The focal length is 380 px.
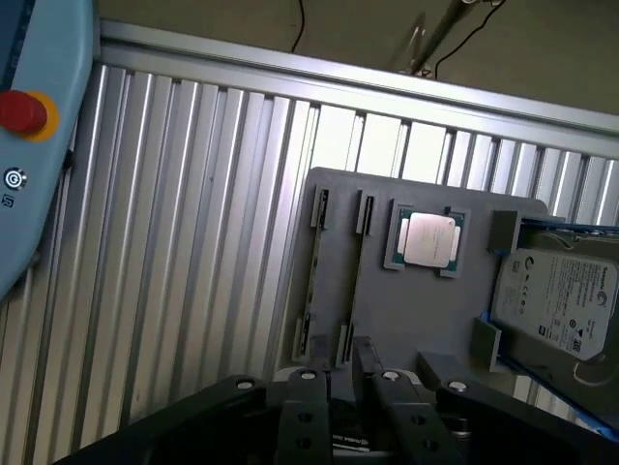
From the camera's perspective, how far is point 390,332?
1.073 ft

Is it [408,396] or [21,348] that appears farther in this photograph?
[21,348]

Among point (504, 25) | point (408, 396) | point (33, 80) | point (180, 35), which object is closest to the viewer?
point (408, 396)

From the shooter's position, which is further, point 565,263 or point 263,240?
point 263,240

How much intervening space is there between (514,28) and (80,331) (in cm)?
137.0

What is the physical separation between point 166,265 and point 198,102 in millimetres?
144

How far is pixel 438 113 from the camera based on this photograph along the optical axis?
1.069 ft

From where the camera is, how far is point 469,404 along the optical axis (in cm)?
9.6

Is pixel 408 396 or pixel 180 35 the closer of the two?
pixel 408 396

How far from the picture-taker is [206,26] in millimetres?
1140

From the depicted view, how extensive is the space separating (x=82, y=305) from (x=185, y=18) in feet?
3.591

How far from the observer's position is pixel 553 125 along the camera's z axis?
33.1cm

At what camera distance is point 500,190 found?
12.97 inches

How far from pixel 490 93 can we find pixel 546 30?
1.129 m

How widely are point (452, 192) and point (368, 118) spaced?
0.095m

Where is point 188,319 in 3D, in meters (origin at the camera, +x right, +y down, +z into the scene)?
(-0.106, 0.072, 0.334)

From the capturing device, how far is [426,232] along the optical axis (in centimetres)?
30.9

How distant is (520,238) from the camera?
0.969 ft

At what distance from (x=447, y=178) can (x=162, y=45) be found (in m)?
0.269

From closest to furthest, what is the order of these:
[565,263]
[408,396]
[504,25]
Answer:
1. [408,396]
2. [565,263]
3. [504,25]

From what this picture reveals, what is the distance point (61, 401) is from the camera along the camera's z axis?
1.100 feet

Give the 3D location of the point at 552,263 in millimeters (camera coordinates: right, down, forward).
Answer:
(164, 18, 253)

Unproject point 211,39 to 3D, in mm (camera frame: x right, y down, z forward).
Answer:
(-82, -167, 319)
